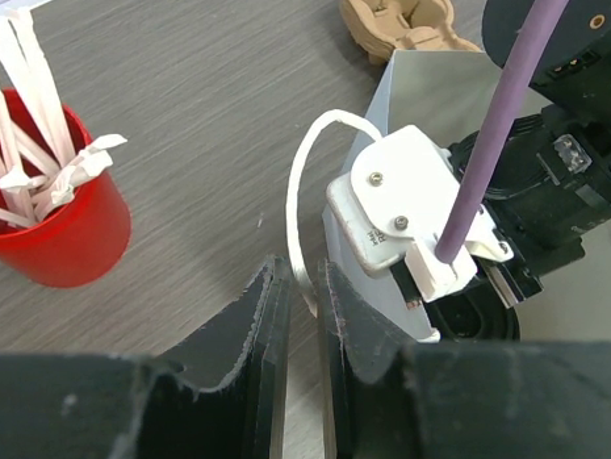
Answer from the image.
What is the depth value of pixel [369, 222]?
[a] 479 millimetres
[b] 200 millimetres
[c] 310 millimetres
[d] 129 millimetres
b
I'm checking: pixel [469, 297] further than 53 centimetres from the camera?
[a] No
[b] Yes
a
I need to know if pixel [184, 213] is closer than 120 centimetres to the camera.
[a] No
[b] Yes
b
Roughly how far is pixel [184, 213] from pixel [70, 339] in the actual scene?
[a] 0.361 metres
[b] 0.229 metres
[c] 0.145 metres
c
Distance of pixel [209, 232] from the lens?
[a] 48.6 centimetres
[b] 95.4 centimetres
a
